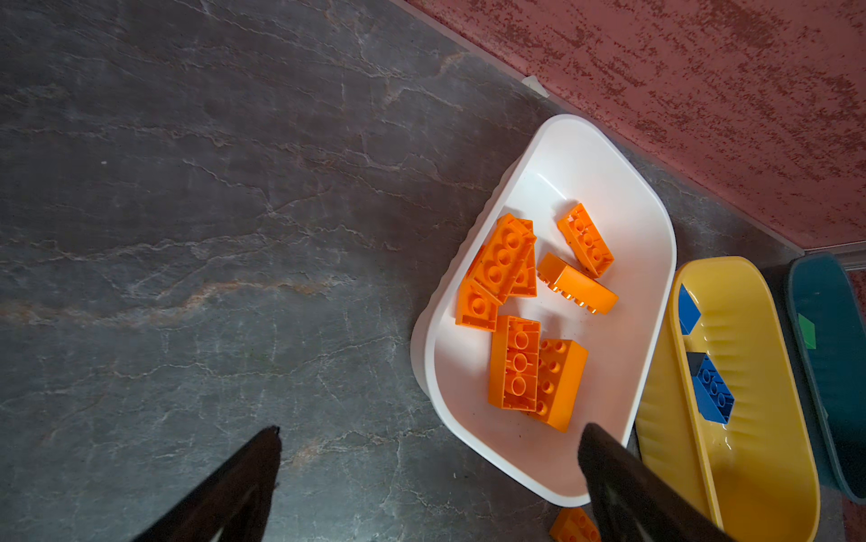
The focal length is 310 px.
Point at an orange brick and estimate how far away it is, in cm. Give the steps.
Location: (582, 234)
Endpoints: (568, 213), (604, 271)
Size in the image = sqrt((604 - 568)^2 + (271 - 213)^2) = 68 px
Actual size ≈ 6.5 cm
Depth = focal length * actual size / size in the image = 310 * 6.5 / 68 = 29.6 cm
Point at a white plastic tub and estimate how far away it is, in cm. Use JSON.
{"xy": [573, 168], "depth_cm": 27.8}
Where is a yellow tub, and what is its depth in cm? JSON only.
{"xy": [741, 467], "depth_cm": 32.9}
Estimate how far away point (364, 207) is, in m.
0.235
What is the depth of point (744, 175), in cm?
41.3
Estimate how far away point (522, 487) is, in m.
0.247
